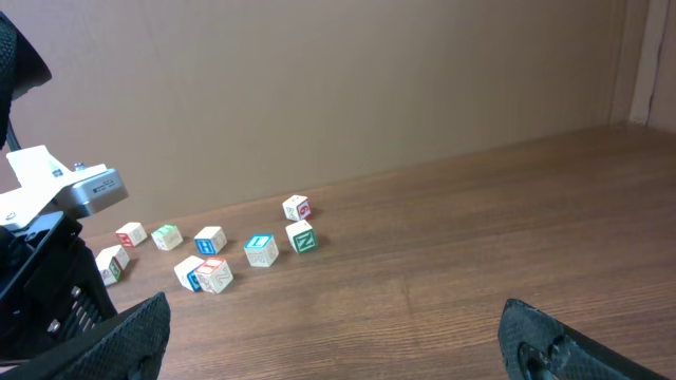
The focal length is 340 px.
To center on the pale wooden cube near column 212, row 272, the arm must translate left.
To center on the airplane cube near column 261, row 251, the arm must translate left.
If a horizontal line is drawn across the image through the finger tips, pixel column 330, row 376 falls below it.
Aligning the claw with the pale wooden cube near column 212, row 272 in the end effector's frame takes 6 inches left and 7 inches down.
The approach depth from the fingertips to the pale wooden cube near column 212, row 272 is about 10 inches.
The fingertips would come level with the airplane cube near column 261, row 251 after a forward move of 11 inches.
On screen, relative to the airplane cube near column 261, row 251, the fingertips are lower.
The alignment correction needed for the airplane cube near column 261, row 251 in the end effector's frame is 4 inches left and 7 inches down.
